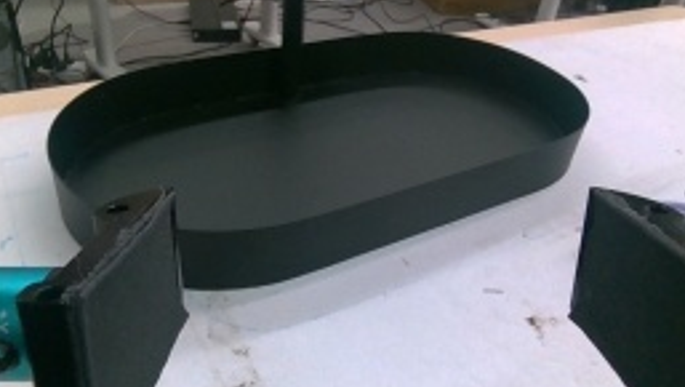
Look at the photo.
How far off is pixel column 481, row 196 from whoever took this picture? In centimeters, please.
It's roughly 27.6 cm from the lens.

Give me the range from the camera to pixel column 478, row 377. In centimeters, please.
That's 20.2 cm.

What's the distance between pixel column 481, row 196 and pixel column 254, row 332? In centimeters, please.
12.9 cm or so.

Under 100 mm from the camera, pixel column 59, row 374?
Yes

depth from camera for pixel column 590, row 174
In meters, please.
About 0.326 m from the camera.

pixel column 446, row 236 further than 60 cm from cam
No

